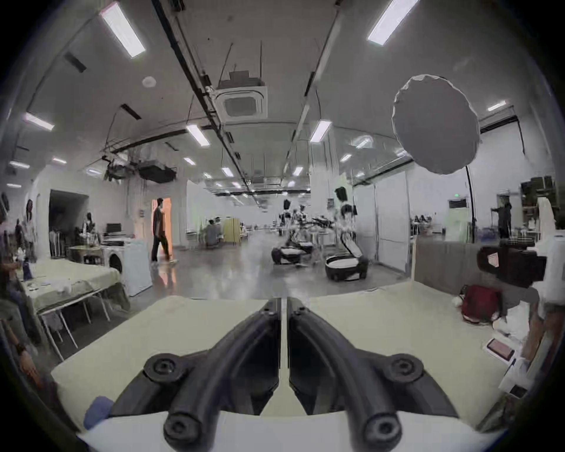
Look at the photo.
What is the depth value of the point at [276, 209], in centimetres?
820.0 centimetres.
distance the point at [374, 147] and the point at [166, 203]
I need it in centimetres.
1069.3 centimetres.
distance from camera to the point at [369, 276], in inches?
103.0 inches.
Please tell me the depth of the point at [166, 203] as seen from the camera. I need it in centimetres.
619.1 centimetres.
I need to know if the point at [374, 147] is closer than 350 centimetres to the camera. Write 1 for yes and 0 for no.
0
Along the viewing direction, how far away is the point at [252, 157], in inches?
336.4 inches.
